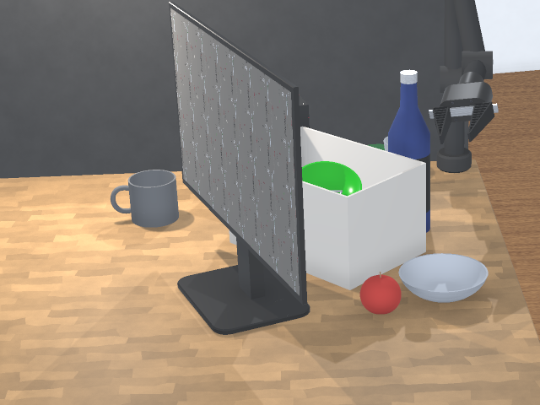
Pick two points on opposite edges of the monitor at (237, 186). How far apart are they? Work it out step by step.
Physical size: about 46.1 cm
Opposite edges: (230, 41), (245, 330)
Size in the image = sqrt((245 - 230)^2 + (330 - 41)^2) = 289 px
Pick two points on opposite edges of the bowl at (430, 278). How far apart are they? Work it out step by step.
Physical size: about 14.2 cm
Opposite edges: (400, 278), (486, 278)
Size in the image = 486 - 400 = 86 px
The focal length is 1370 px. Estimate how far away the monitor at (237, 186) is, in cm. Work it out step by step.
Distance = focal length * physical size / size in the image = 1370 * 46.1 / 289 = 218.5 cm
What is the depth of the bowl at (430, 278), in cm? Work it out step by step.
Distance = focal length * physical size / size in the image = 1370 * 14.2 / 86 = 226.2 cm
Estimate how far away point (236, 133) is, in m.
2.147
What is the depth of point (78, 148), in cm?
304.9
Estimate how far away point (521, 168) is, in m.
4.834
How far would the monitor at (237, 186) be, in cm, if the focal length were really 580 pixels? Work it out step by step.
Distance = focal length * physical size / size in the image = 580 * 46.1 / 289 = 92.5 cm
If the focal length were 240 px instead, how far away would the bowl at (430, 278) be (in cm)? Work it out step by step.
Distance = focal length * physical size / size in the image = 240 * 14.2 / 86 = 39.6 cm
